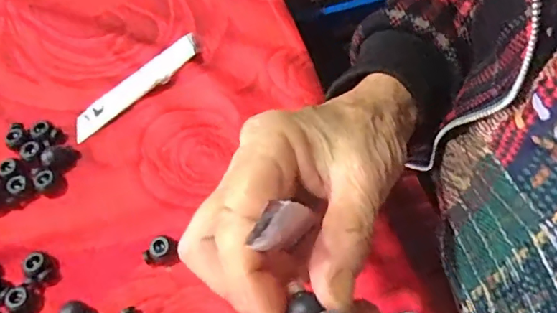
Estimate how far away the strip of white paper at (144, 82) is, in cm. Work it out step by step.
Edges: (76, 132), (197, 42)
Actual size ≈ 10.7 cm
Apparent size = √((197 − 76)² + (132 − 42)²) = 151 px
Focal length ≈ 520 px
Distance = focal length × actual size / apparent size = 520 × 10.7 / 151 = 36.8 cm
